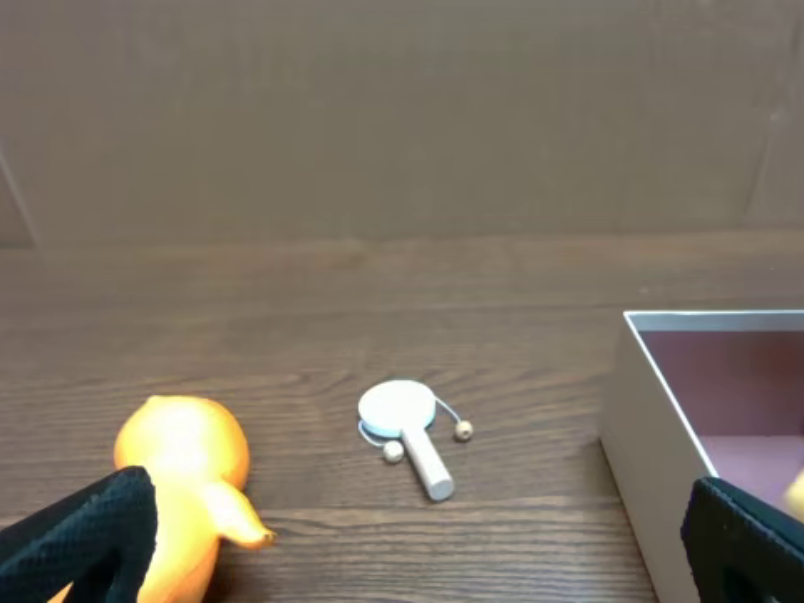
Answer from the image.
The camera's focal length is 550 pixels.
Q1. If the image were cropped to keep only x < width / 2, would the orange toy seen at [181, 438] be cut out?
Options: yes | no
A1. no

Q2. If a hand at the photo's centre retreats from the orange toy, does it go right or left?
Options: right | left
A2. right

